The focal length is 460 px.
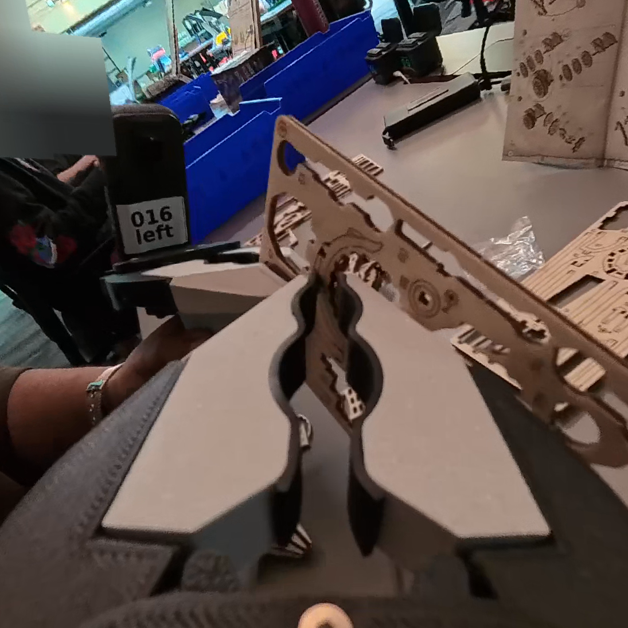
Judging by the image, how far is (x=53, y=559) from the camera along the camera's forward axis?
6.1cm

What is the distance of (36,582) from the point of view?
0.059 metres

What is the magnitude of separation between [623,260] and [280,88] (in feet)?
2.686

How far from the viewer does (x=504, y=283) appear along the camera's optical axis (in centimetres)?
9.8

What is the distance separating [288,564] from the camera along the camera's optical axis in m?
0.259

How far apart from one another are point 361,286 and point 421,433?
0.052m

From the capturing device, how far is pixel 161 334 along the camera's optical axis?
0.260 m

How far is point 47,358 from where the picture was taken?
9.905ft

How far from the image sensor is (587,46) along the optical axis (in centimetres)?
34.6

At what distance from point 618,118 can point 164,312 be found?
1.187 feet

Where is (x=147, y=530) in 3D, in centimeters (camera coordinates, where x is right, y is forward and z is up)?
(-2.3, 6.5, -3.0)

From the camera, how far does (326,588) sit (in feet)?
0.781

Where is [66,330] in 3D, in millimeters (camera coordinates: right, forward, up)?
(-760, 1450, -47)

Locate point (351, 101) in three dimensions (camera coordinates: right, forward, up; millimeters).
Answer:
(76, 899, 416)

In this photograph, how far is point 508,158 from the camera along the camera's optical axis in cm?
42.6
